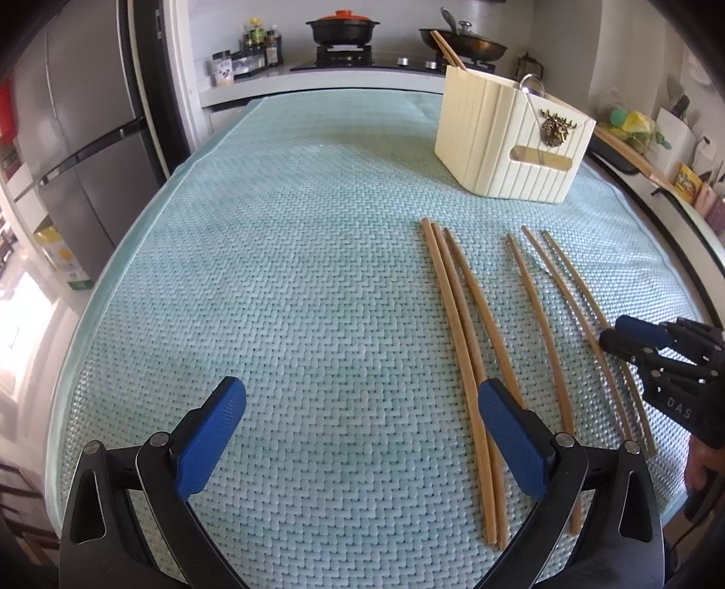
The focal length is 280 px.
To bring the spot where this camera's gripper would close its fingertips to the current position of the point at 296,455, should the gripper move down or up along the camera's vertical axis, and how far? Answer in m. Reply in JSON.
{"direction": "down", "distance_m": 0.042}

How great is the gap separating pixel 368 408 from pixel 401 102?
623 mm

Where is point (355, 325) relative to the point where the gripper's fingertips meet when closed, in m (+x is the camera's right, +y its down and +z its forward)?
(-0.002, -0.019, 0.038)

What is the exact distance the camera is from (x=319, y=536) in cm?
9.5

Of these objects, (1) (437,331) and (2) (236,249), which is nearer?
(1) (437,331)

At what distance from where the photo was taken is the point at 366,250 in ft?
0.68

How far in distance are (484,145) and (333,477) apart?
11.33 inches

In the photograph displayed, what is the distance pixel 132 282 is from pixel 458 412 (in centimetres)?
27.0

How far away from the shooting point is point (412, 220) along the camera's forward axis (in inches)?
9.14

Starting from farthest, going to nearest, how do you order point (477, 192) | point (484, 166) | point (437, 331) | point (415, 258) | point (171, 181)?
point (171, 181) > point (477, 192) > point (484, 166) > point (415, 258) > point (437, 331)

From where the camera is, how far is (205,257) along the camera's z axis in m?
0.20

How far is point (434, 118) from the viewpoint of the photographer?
1.451ft

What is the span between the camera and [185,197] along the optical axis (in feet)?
0.87

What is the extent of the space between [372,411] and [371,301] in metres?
0.07

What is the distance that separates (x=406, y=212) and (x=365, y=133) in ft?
0.69

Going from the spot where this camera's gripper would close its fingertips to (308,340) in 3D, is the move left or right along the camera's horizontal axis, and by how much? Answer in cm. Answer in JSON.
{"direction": "left", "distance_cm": 3.0}

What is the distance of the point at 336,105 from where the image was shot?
0.47 metres

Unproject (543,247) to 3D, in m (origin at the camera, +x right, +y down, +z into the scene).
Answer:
(0.173, -0.050, 0.221)

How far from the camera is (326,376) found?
0.488ft

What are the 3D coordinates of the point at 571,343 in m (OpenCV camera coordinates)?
(0.149, 0.031, 0.156)

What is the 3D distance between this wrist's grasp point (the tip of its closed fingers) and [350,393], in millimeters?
20

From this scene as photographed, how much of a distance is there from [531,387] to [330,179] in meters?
0.26

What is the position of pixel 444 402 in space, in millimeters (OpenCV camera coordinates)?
(45, 55, 139)

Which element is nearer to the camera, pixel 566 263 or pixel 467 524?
pixel 467 524

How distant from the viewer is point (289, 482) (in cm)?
11.2

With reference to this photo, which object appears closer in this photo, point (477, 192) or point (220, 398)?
point (220, 398)

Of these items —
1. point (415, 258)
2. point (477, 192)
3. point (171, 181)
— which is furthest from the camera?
point (171, 181)
